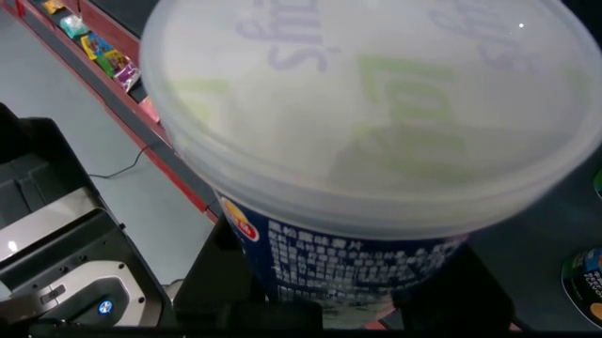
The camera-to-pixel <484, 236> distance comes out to 266 millimeters.
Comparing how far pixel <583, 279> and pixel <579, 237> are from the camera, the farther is pixel <579, 237>.
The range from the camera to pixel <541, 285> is 242 millimeters.
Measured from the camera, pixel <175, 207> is 1340 millimeters away.
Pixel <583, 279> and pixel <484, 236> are 66 millimeters apart.
